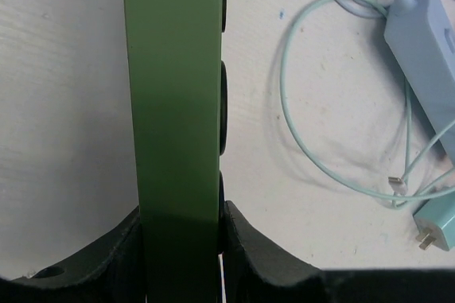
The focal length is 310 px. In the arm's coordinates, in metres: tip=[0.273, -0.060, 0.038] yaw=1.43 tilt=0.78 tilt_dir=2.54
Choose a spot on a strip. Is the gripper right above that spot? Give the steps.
Strip: pixel (176, 102)
Where the gripper would land: (167, 187)
Gap right in the image ≈ -0.021 m (as if seen from straight overhead; perspective puts the point's pixel right of the landing spot)
Gap up in the image ≈ 0.048 m
Image right, in the arm's axes = (cos(yaw), sin(yaw)) = (cos(1.43), sin(1.43)) = (0.140, 0.990)
Image up, in the arm's axes = (-sin(yaw), cos(yaw)) = (-0.990, 0.140)
Move = gap right × image right + gap up × image up = -0.021 × (0.140, 0.990) + 0.048 × (-0.990, 0.140) = (-0.050, -0.014) m
New position = tip + move = (0.273, -0.060) + (-0.050, -0.014) = (0.223, -0.074) m
Distance to move = √((-0.050)² + (-0.014)²) = 0.052 m
Lined up (within 0.02 m)? 0.052 ≥ 0.02, so no
